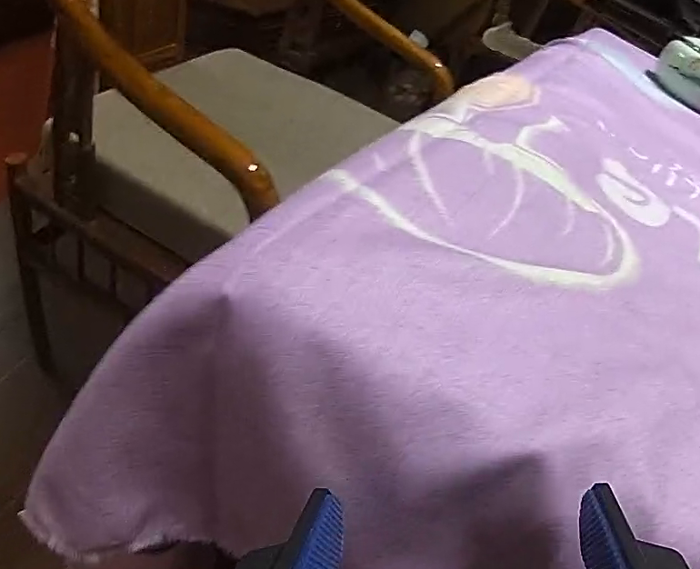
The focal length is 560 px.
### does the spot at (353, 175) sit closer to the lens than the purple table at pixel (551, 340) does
No

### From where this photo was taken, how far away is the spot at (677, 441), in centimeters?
13.9 centimeters

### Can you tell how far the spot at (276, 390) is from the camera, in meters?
0.136 meters

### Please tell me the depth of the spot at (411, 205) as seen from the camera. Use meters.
0.188 meters

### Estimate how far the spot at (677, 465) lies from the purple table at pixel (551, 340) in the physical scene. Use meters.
0.053 meters

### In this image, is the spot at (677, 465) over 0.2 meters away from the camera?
No

